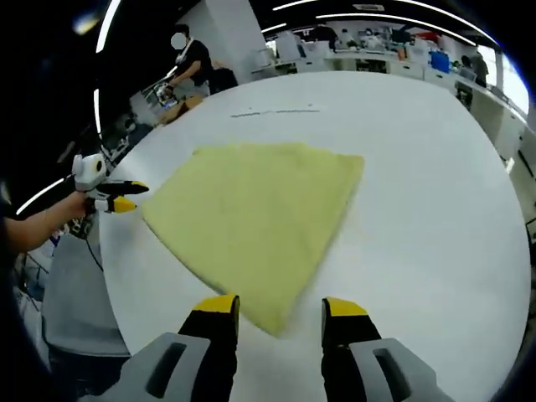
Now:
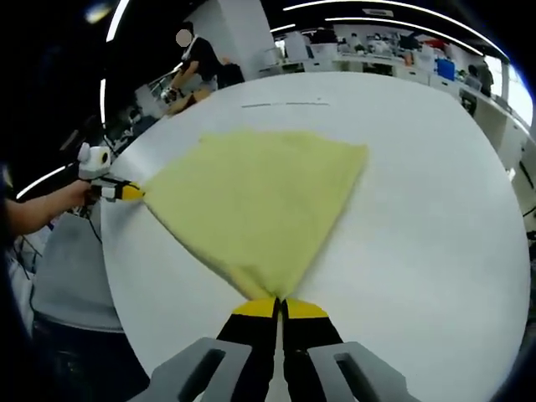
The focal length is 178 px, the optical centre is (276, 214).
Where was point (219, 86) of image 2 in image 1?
[211, 92]
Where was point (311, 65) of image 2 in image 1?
[304, 65]
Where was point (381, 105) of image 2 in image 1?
[375, 108]
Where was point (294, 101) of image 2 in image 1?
[285, 108]
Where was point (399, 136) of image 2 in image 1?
[393, 145]
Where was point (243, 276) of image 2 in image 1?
hidden
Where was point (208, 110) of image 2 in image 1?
[201, 118]
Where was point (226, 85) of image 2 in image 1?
[218, 91]
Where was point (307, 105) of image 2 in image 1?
[298, 112]
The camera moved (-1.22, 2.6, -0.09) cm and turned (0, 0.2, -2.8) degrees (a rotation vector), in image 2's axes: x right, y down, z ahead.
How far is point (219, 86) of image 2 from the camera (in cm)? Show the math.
Same point in image 1: (211, 92)
Lens distortion: too large to triangulate
Depth by eye ≈ 123.3 cm
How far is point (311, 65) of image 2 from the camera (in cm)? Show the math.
Same point in image 1: (304, 65)
Lens distortion: too large to triangulate
Depth by eye ≈ 161.0 cm
